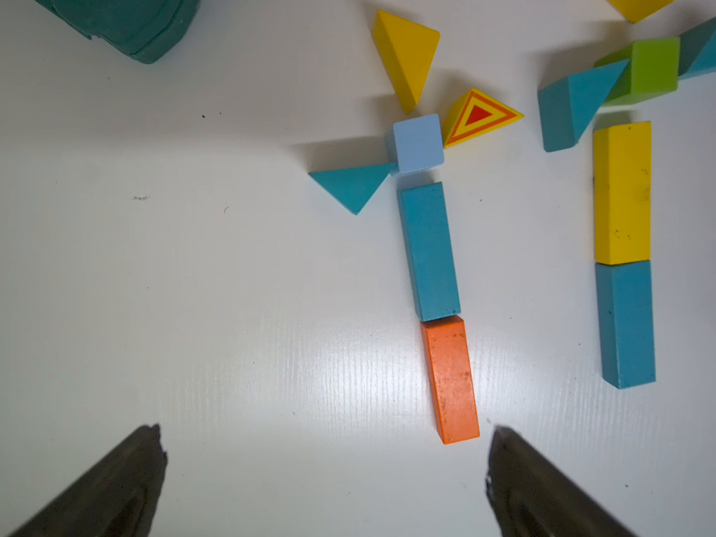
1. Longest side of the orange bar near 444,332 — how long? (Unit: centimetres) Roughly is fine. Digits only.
9
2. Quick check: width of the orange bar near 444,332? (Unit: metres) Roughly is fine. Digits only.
0.03
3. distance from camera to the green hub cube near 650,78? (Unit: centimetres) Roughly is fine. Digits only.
21
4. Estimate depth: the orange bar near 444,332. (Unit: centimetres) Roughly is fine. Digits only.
24
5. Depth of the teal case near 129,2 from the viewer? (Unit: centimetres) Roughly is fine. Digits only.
18
